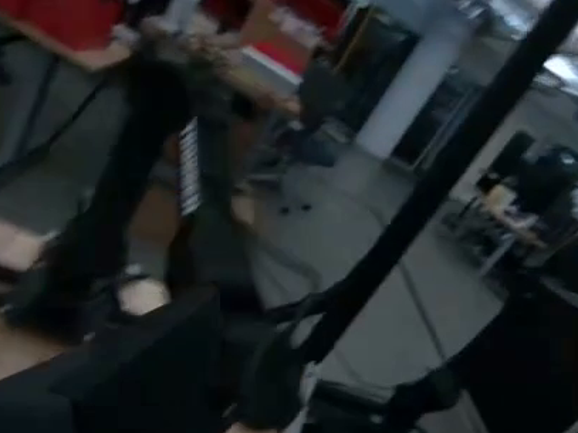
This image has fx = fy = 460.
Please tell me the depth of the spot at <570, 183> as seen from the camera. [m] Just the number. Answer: 4.694
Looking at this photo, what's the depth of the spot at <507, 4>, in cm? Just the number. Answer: 460.5
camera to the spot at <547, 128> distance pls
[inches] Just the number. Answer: 195.7
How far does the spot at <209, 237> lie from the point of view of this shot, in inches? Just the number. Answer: 16.8
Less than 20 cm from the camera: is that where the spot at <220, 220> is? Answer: no
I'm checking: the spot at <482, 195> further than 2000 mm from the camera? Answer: yes
